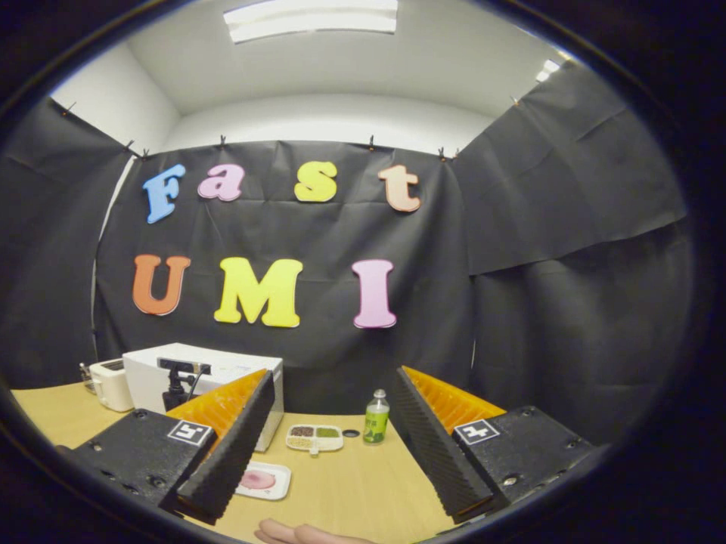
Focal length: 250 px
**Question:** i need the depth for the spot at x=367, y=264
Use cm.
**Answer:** 95.0

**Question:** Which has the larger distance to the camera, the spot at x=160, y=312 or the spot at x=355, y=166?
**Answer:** spot at x=355, y=166

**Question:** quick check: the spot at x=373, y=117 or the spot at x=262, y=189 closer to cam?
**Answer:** spot at x=262, y=189

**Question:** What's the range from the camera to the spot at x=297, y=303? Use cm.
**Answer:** 88.5

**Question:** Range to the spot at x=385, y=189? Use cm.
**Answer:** 104.2

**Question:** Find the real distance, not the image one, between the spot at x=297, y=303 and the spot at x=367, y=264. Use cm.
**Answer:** 31.7

